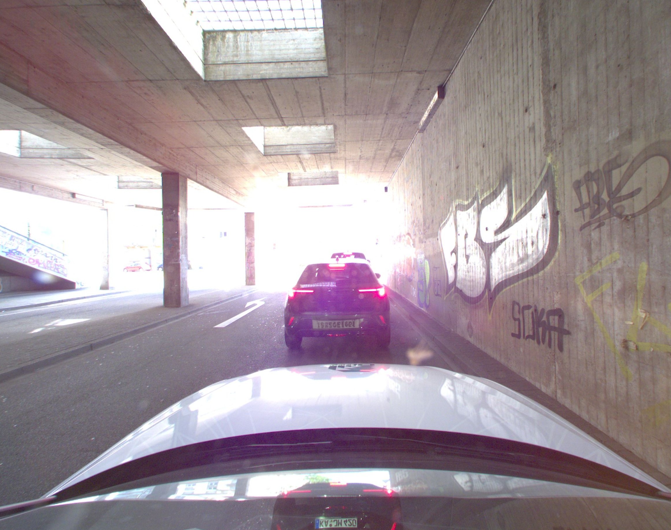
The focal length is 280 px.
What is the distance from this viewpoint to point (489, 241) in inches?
153

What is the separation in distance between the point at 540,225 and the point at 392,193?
9.42 metres

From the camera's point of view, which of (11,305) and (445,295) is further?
(11,305)

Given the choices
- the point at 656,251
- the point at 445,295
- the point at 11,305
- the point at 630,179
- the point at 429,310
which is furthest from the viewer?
the point at 11,305

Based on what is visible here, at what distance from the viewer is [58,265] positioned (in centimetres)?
1536

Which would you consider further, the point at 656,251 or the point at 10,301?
the point at 10,301

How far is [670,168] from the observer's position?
1664 mm

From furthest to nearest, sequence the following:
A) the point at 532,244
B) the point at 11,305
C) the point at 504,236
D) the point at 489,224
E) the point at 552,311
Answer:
the point at 11,305
the point at 489,224
the point at 504,236
the point at 532,244
the point at 552,311

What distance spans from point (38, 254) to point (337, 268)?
17.3 metres

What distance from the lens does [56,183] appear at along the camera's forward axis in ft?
40.3

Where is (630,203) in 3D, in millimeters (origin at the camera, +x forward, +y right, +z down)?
(1927, 2143, -444)

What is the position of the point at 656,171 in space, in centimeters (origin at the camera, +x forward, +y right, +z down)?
(175, 213, -61)

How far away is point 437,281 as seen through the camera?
6328 mm

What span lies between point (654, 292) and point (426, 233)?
5.34m

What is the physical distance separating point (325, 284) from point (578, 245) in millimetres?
3130

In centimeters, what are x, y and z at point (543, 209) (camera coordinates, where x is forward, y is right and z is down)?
(281, 217, -56)

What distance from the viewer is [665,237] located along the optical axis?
1709 millimetres

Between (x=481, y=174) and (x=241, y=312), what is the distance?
7034 mm

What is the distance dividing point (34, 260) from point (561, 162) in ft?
66.5

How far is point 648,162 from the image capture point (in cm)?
179

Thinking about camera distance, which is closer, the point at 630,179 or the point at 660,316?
the point at 660,316

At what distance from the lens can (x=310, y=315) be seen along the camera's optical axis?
4502 mm

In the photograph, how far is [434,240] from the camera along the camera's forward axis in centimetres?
644
